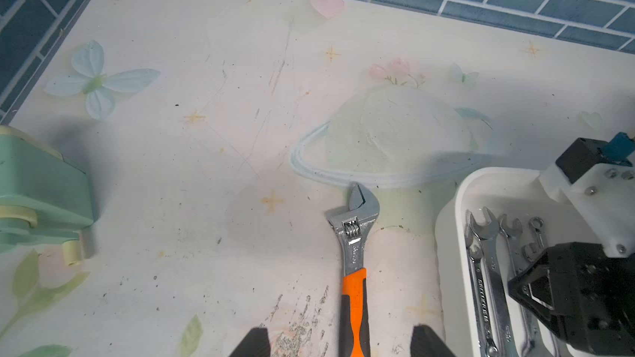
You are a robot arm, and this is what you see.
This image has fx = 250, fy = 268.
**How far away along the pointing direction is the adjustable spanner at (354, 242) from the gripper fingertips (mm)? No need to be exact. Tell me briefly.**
Close to 141 mm.

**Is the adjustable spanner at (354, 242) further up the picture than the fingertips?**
Yes.

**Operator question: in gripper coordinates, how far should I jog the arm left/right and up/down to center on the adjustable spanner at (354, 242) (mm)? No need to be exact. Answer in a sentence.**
You'd move 14 mm to the right and 74 mm down.

